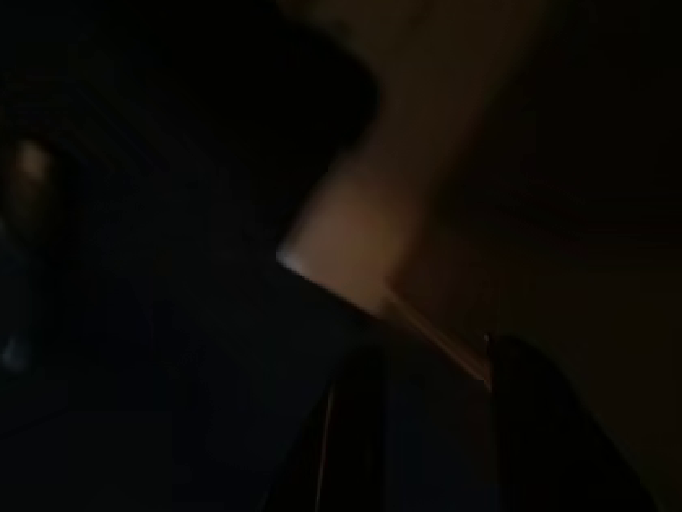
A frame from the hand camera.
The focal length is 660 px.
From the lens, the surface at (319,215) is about 27.8 inches away.
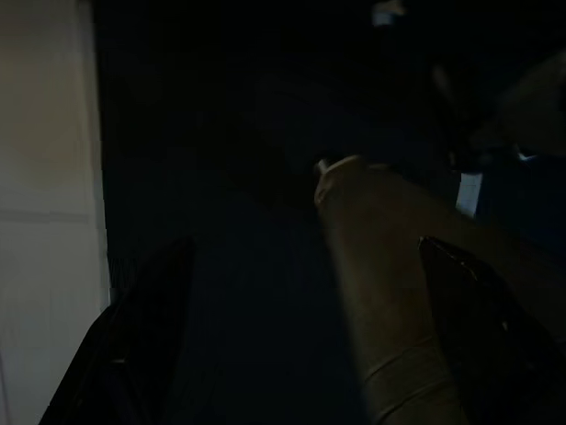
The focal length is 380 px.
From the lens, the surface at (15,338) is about 27.4 inches away.
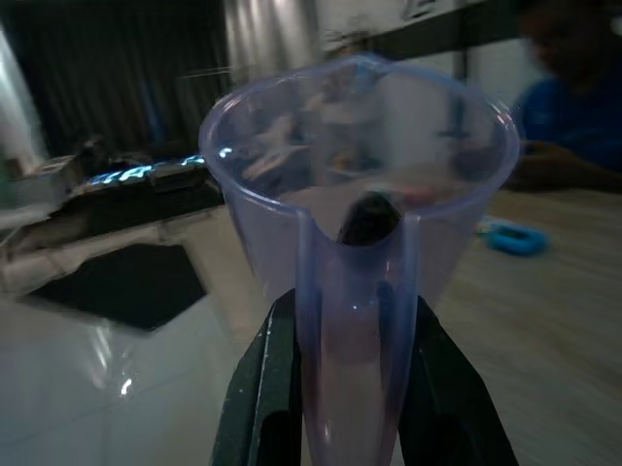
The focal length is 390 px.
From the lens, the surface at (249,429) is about 2.4 inches away.
